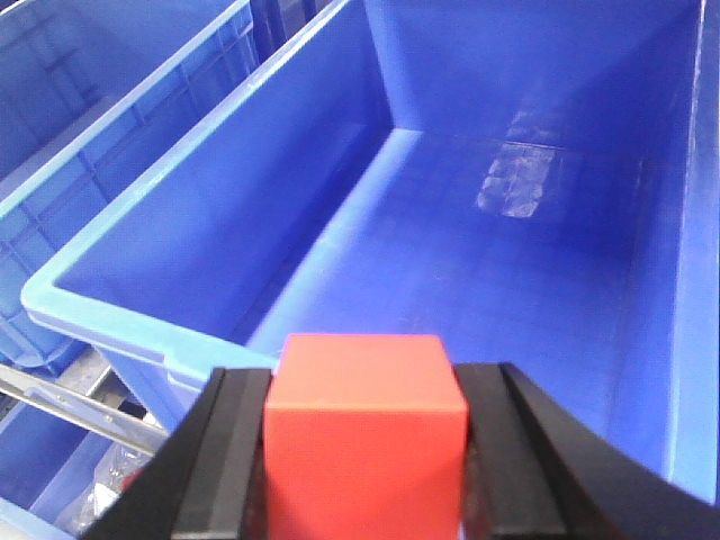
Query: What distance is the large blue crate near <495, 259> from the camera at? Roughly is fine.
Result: About 512 millimeters.
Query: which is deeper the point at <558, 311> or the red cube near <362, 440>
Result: The point at <558, 311>.
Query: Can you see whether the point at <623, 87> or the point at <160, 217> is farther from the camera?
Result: The point at <623, 87>.
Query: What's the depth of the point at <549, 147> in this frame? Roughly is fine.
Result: About 614 millimeters.
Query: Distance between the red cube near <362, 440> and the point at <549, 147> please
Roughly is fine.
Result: About 581 millimeters.
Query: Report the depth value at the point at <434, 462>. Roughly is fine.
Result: About 93 millimeters.
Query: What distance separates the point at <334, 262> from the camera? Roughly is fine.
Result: About 535 millimeters.
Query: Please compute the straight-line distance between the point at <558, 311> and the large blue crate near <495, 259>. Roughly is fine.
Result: About 76 millimeters.
